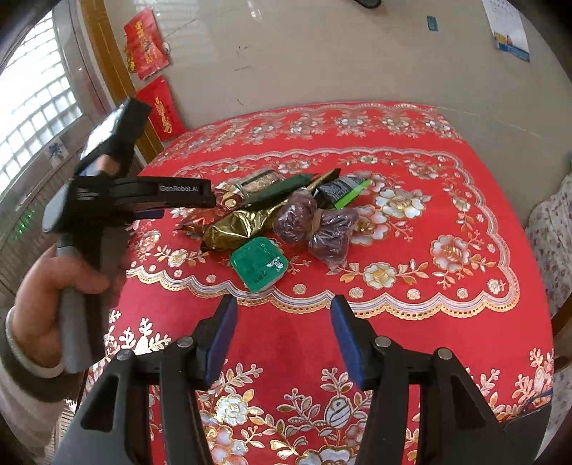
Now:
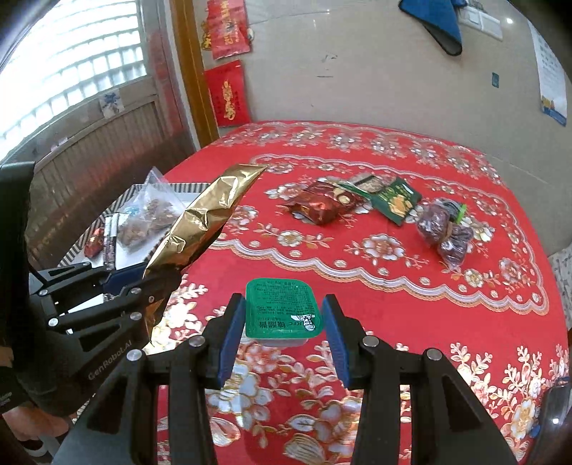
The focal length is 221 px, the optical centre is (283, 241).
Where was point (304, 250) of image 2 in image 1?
[185, 269]
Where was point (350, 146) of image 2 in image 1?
[266, 135]
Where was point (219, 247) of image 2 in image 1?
[130, 275]
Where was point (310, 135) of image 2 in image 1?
[232, 134]
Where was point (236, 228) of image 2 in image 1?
[143, 255]
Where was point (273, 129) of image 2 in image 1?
[202, 135]
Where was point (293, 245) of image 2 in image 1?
[178, 265]
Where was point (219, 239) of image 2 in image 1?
[131, 267]
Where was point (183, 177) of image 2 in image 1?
hidden
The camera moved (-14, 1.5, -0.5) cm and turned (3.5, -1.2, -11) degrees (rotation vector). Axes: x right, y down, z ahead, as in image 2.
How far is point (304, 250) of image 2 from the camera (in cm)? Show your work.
In image 1: (185, 269)
Lens distortion: too large to triangulate
Estimated depth ≈ 24.7 cm
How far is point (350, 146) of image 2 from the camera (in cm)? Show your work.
In image 1: (266, 135)
Lens distortion: too large to triangulate
Estimated depth ≈ 45.4 cm
